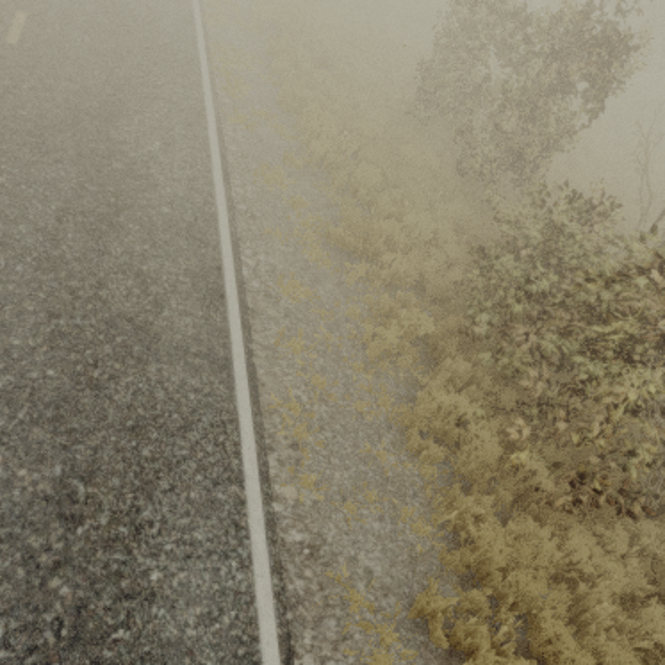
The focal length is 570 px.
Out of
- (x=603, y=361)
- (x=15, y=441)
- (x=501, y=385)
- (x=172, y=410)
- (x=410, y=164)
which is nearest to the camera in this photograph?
(x=15, y=441)

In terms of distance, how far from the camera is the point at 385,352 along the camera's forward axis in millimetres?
8569

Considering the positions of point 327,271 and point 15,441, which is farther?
point 327,271

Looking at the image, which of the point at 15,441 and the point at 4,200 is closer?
the point at 15,441

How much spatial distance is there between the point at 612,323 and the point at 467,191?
311 inches

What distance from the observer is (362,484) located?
673 centimetres

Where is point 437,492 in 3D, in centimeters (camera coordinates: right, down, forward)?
(131, 203, 708)

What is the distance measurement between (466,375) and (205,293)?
392 centimetres

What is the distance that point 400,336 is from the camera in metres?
9.07

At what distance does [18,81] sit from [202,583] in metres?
8.96

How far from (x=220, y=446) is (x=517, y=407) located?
187 inches

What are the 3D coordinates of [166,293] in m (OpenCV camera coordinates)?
(-2.19, -0.49, 7.50)

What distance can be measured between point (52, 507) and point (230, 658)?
6.79ft

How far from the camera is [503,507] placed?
7363 mm

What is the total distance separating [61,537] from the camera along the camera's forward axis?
4.80m

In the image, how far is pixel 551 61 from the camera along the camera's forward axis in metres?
11.9

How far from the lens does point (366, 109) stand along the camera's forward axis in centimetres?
1546

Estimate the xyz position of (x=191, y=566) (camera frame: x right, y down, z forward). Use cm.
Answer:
(-130, 217, 509)

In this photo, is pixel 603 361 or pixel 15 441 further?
pixel 603 361

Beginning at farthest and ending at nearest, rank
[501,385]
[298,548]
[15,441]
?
[501,385] → [298,548] → [15,441]

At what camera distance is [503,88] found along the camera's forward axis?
11.6 meters

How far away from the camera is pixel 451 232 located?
11652 millimetres

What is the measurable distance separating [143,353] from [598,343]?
210 inches
